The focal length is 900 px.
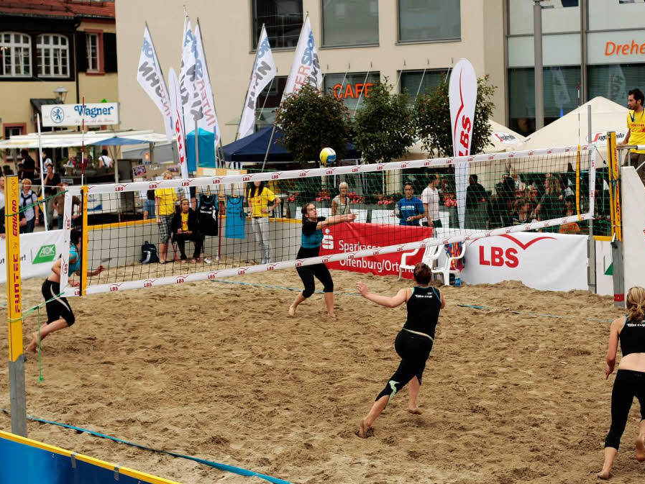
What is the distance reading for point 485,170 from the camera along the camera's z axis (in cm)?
1908

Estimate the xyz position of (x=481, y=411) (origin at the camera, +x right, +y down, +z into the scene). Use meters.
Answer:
(1.40, 1.48, 7.88)

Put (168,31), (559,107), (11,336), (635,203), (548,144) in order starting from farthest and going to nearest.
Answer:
(168,31) > (559,107) > (548,144) > (635,203) > (11,336)

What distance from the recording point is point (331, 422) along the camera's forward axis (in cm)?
764

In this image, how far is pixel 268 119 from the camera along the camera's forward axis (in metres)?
27.7

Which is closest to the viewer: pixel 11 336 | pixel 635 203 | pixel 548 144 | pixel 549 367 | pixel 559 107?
pixel 11 336

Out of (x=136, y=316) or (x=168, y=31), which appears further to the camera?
(x=168, y=31)

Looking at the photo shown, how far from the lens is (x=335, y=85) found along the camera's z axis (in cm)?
2663

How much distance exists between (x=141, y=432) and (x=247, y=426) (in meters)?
0.89

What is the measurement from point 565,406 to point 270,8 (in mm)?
21905

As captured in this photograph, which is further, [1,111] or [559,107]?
[1,111]

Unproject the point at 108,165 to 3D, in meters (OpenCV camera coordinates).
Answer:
(-7.17, -2.58, 30.01)

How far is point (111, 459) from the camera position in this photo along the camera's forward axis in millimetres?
6873

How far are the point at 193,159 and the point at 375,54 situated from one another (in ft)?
25.6

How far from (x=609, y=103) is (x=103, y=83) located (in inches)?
1173

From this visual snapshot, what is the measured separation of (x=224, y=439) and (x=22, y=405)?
5.26 feet

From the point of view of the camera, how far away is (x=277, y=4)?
27514mm

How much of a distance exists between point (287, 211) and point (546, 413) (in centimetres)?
937

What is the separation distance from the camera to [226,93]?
94.2 feet

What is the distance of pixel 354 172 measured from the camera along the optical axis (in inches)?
385

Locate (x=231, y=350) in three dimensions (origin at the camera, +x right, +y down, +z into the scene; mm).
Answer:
(-1027, 1231, 10163)

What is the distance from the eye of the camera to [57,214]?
17.7 meters
